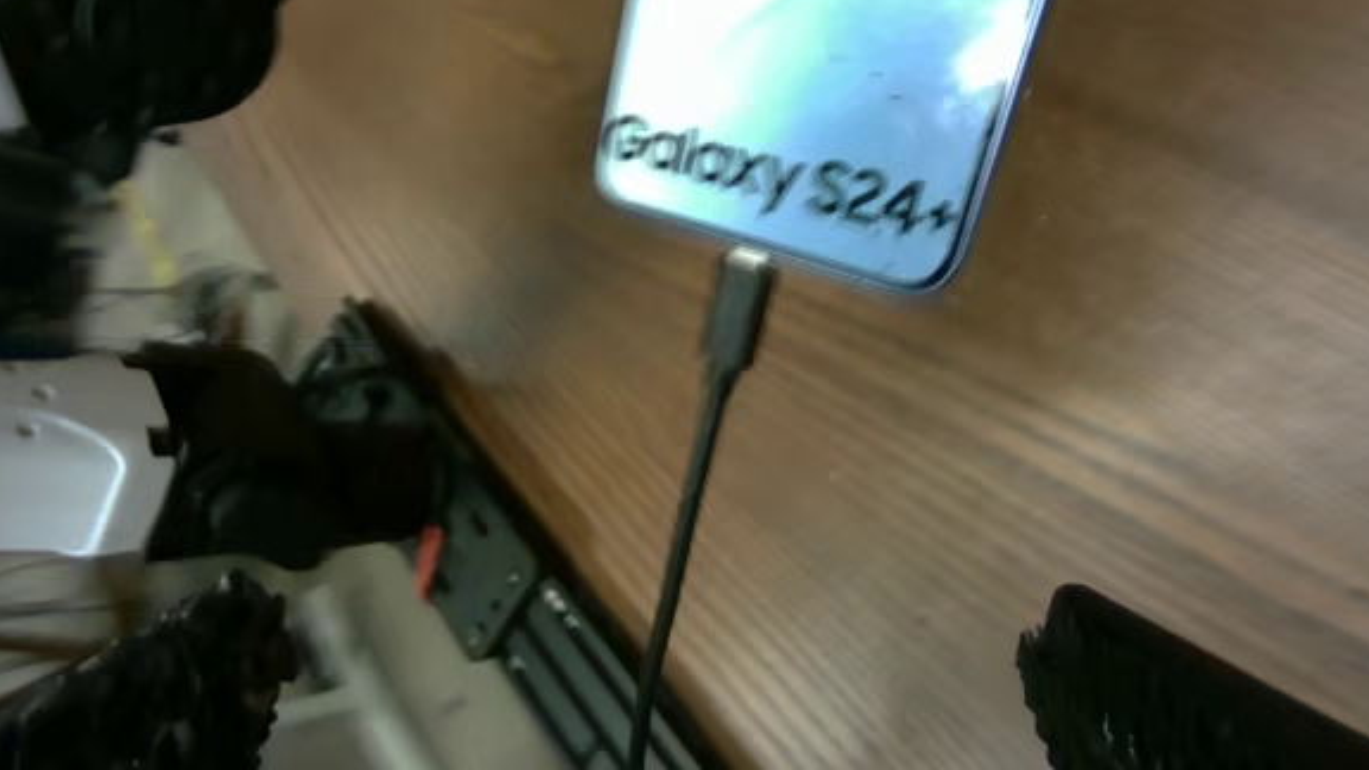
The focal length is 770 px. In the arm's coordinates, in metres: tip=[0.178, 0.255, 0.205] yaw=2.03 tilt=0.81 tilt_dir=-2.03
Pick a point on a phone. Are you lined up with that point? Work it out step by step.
Phone: at (828, 36)
Where the gripper would land if lowered vertically: (1000, 533)
Error right in the image: about 0.014 m (measured in the arm's xy plane; from this camera angle, the point appears left of the landing spot)
Error up in the image: about 0.088 m
Image right, in the arm's axes = (cos(yaw), sin(yaw)) = (cos(2.03), sin(2.03)) = (-0.443, 0.896)
Image up, in the arm's axes = (-sin(yaw), cos(yaw)) = (-0.896, -0.443)
Move = error right * image right + error up * image up = 0.014 * (-0.443, 0.896) + 0.088 * (-0.896, -0.443) = (-0.085, -0.026) m
Target = tip + move = (0.178, 0.255) + (-0.085, -0.026) = (0.093, 0.229) m
Length of the move = sqrt((-0.085)^2 + (-0.026)^2) = 0.089 m
Lined up (within 0.02 m)? 0.089 >= 0.02, so no
